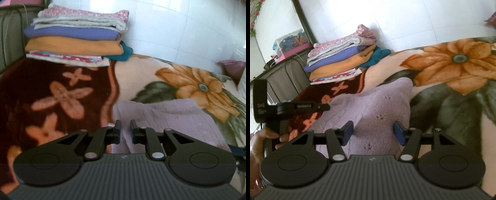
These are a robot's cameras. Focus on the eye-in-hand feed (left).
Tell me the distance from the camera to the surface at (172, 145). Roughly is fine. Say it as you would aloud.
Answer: seven centimetres
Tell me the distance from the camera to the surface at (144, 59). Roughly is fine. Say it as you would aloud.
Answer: fifty-four centimetres
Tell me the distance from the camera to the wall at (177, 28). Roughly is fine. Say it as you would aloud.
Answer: fifty-eight centimetres
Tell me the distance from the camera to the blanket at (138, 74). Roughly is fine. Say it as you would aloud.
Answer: forty-five centimetres
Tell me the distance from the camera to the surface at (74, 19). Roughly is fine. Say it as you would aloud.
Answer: thirty-five centimetres
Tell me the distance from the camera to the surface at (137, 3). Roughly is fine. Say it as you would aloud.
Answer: forty-nine centimetres
